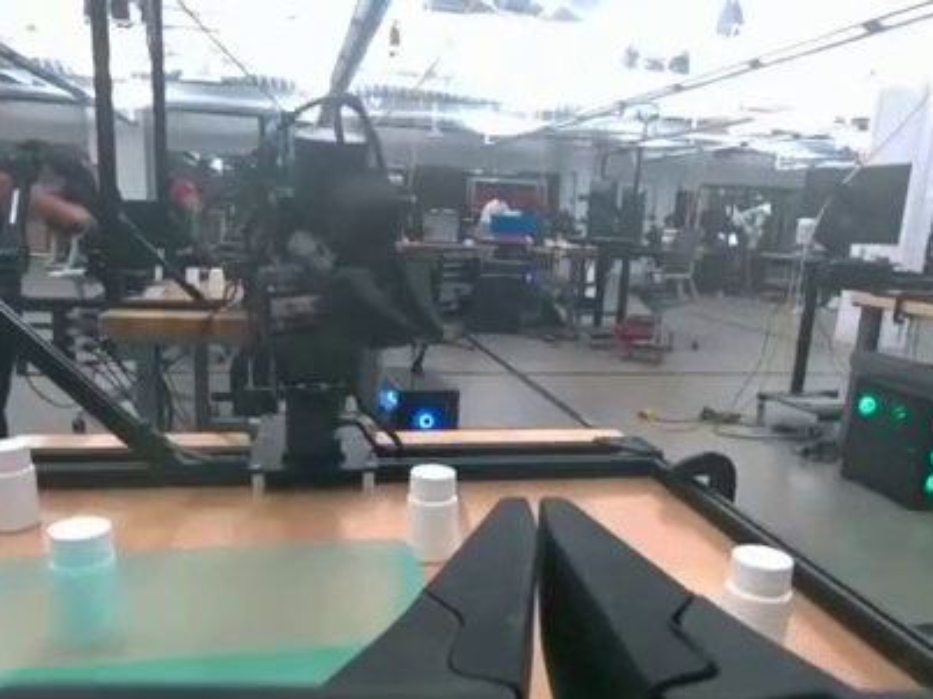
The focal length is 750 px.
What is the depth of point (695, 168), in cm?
522.9
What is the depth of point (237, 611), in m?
0.456
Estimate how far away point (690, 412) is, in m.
4.019
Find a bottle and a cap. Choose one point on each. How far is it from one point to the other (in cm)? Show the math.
Bottle: pixel (10, 477), depth ≈ 60.6 cm
Cap: pixel (757, 560), depth ≈ 46.4 cm
Gap across the image ≈ 55.3 cm
Depth gap = 60.6 − 46.4 = 14.2 cm
Straight-line distance = √(gap across the image² + depth gap²) = √(55.3² + 14.2²) = 57.1 cm
